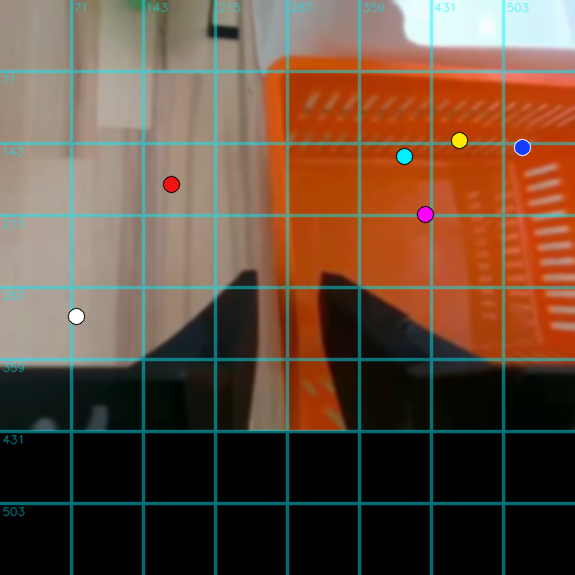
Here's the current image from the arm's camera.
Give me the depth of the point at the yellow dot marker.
19.1 cm from the camera.
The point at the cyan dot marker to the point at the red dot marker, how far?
Approximately 17.9 cm.
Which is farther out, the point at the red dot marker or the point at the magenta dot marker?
Probably the point at the red dot marker.
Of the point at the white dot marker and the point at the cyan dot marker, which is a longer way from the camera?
The point at the white dot marker is deeper.
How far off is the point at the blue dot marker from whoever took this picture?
That's 20.7 cm.
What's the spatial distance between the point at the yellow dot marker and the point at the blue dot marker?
Close to 4.1 cm.
